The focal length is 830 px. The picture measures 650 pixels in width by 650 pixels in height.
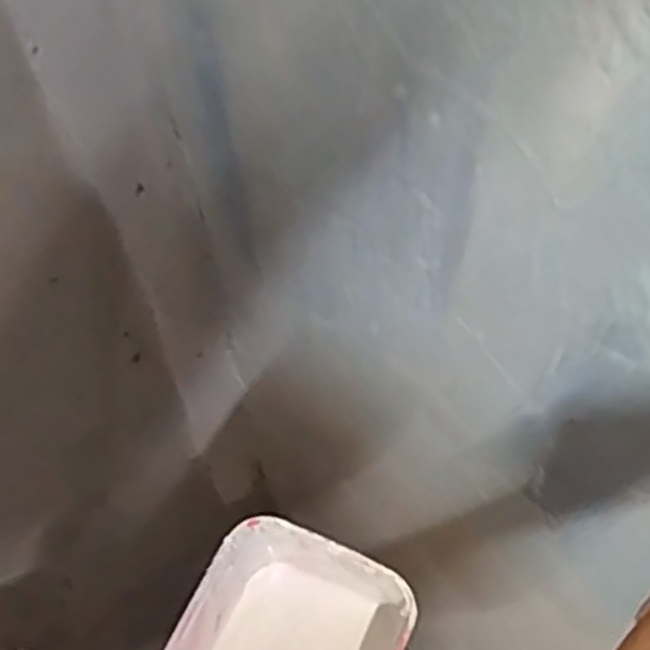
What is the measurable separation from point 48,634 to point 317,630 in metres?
0.70

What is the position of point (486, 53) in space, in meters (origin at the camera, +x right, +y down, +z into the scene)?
(0.079, -0.130, 0.410)

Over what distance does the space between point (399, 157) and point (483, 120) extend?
0.09 metres

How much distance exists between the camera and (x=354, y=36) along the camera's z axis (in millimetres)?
480

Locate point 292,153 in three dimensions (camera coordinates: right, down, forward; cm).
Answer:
(-2.1, -12.0, 61.0)

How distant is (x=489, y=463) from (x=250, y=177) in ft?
0.98

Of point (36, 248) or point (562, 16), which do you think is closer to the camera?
point (562, 16)

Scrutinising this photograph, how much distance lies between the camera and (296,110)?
0.57m

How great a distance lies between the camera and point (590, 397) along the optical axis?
1.646 feet

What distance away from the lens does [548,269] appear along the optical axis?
1.525 feet

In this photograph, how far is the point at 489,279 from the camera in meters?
0.52

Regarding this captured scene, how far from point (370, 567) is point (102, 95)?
0.43 metres

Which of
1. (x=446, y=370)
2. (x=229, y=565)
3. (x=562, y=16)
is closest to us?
(x=562, y=16)

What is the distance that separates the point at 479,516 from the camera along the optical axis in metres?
0.74

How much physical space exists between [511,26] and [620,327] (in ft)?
0.55

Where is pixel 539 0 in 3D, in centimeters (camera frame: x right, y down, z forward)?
(9.3, -13.8, 36.3)

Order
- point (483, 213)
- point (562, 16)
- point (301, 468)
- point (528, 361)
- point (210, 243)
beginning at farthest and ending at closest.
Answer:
point (301, 468), point (210, 243), point (528, 361), point (483, 213), point (562, 16)

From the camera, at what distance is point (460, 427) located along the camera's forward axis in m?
0.67

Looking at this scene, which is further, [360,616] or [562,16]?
[360,616]

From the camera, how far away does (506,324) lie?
53.5 centimetres

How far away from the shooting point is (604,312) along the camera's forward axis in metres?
0.45

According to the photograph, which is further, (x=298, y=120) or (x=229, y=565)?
(x=298, y=120)

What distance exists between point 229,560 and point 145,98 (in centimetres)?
39.4
